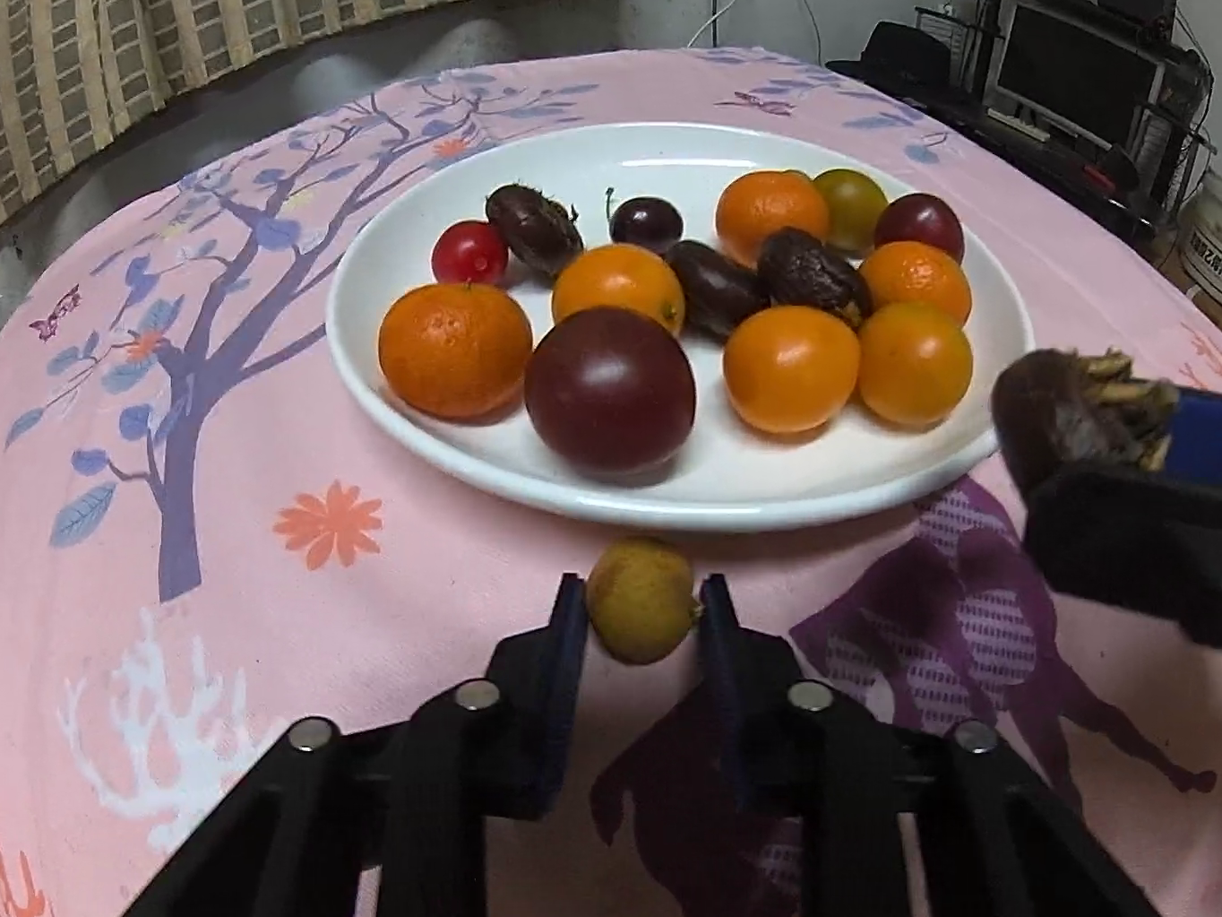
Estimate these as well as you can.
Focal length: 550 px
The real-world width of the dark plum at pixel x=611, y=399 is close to 4.0 cm.
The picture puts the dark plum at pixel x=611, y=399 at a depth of 11.9 cm.
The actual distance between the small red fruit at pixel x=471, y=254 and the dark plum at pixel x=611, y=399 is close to 10.1 cm.
